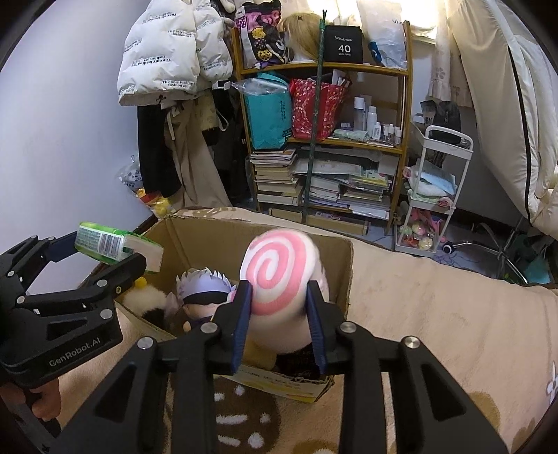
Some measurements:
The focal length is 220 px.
Measured from the camera, the surface at (374, 110) sits behind the surface at (181, 227) by 46.5 cm.
Comparing the surface at (192, 243) with the surface at (350, 183), the object at greater depth is the surface at (350, 183).
The Euclidean distance from the surface at (342, 261) to the surface at (181, 227) measures 21.1 cm.
Between the surface at (374, 110) and the surface at (327, 153), the distance is 29.3 cm.
Of the surface at (385, 74) and the surface at (342, 261), the more distant from the viewpoint is the surface at (385, 74).
